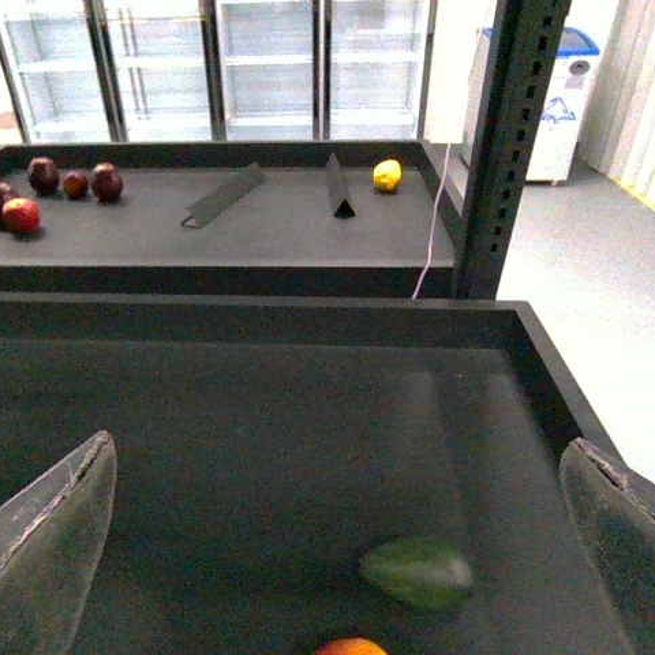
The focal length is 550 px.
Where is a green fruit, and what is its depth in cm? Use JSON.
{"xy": [418, 569], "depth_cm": 45.8}
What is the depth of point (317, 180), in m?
1.40
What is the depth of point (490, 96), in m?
0.65
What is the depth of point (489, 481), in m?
0.59
